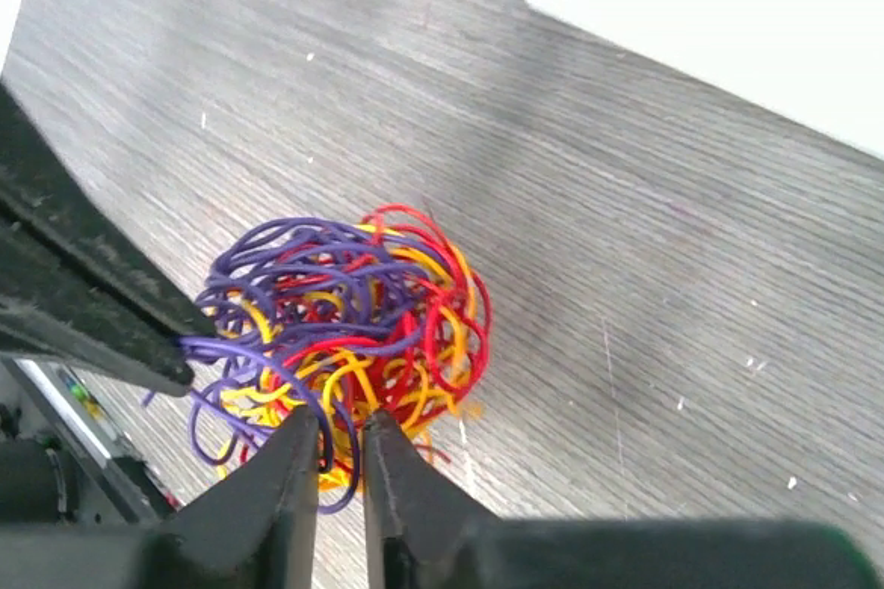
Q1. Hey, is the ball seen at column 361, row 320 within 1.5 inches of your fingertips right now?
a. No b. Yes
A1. b.

